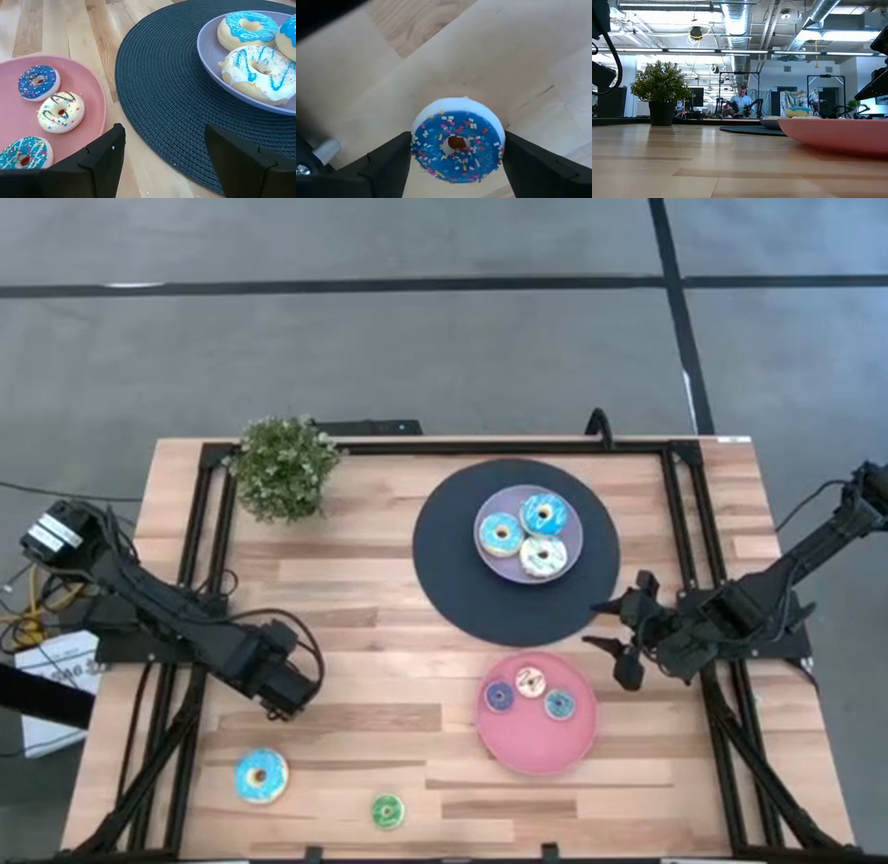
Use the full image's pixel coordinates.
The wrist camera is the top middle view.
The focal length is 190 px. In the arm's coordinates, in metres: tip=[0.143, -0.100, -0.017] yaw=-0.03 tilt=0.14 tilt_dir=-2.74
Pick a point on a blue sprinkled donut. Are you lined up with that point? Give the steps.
Blue sprinkled donut: pixel (458, 146)
Spot straight below the gripper: (457, 141)
Gap right in the image ~ 0.000 m
Gap up in the image ~ 0.001 m
Image right, in the arm's axes = (cos(yaw), sin(yaw)) = (cos(-0.03), sin(-0.03)) = (1.000, -0.030)
Image up, in the arm's axes = (-sin(yaw), cos(yaw)) = (0.030, 1.000)
Move = gap right * image right + gap up * image up = 0.000 * (1.000, -0.030) + 0.001 * (0.030, 1.000) = (0.000, 0.001) m
New position = tip + move = (0.143, -0.100) + (0.000, 0.001) = (0.143, -0.099) m
Length of the move = sqrt(0.000**2 + 0.001**2) = 0.001 m
Lined up (within 0.02 m)? 0.001 < 0.02, so yes
